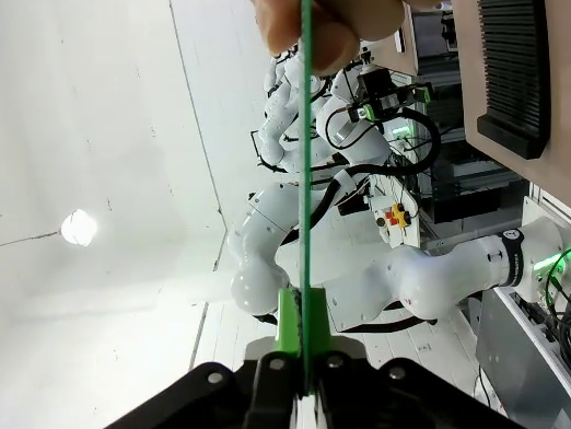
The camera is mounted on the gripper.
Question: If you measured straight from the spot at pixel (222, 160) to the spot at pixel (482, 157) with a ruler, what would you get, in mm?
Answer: 3827 mm

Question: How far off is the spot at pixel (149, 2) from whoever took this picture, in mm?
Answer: 4306 mm

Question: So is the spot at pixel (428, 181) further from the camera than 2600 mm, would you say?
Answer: no

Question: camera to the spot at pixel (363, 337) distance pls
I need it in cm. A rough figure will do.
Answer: 318 cm

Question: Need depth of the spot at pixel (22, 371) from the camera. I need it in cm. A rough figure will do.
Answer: 329 cm

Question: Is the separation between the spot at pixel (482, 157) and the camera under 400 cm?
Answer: yes

